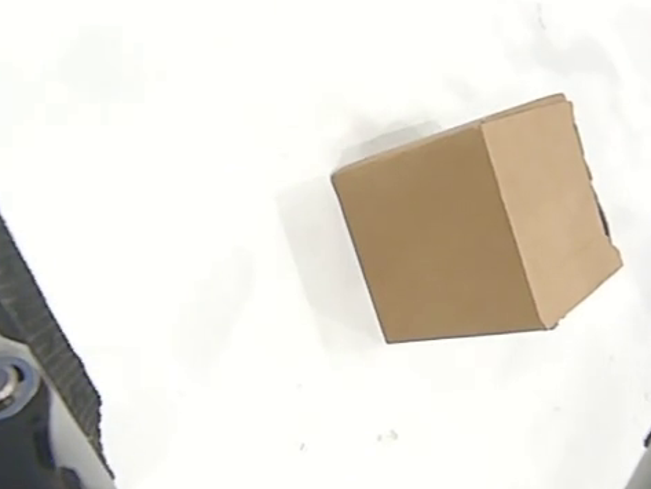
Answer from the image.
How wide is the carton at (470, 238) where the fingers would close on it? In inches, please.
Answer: My estimate is 4.4 inches.
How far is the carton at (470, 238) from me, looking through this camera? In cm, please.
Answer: The camera is 26.5 centimeters from the carton at (470, 238).
